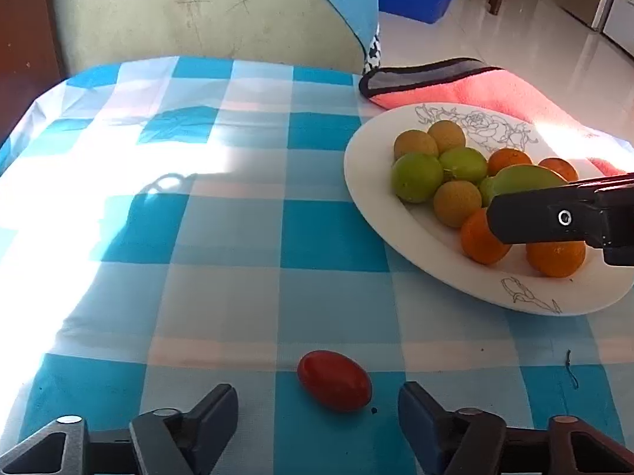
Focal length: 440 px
Q: Suppose the image is rotated 180 degrees. Which of the green fruit at pixel (416, 176) or the red fruit at pixel (338, 383) would end up nearer the bottom edge?
A: The green fruit
Q: Which half of the picture would contain the green fruit at pixel (416, 176), left or right, after a flip that keeps the top and bottom edges where they are?
A: Left
